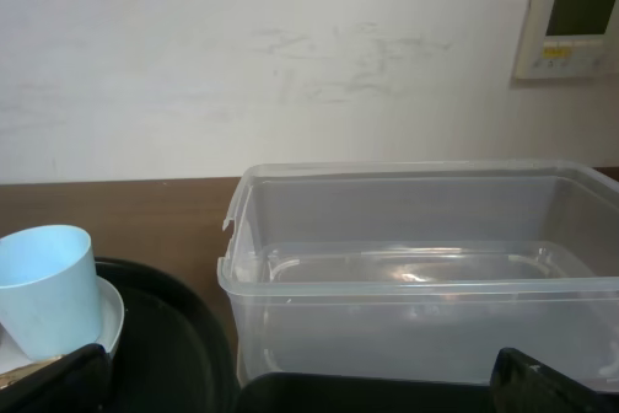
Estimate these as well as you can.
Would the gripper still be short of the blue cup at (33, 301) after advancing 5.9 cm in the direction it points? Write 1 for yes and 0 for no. 1
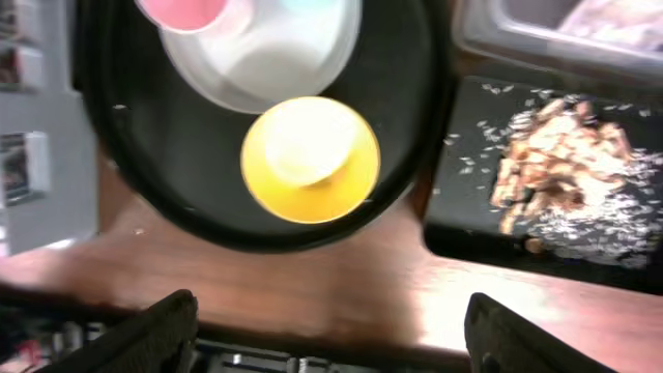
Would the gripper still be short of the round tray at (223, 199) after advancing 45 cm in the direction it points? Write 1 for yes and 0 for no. 0
